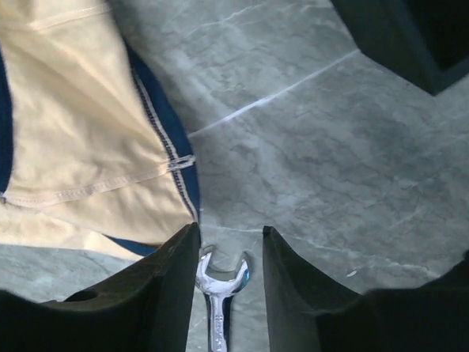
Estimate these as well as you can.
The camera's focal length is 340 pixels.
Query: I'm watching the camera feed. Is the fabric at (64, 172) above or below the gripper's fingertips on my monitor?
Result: In the picture, the fabric at (64, 172) is above the gripper's fingertips.
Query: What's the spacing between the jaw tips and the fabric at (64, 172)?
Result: The fingertips are 0.079 meters from the fabric at (64, 172).
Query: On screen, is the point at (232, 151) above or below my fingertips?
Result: In the 2D image, the point at (232, 151) is above the fingertips.
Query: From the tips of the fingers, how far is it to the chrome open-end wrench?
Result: Distance is 0.126 meters.
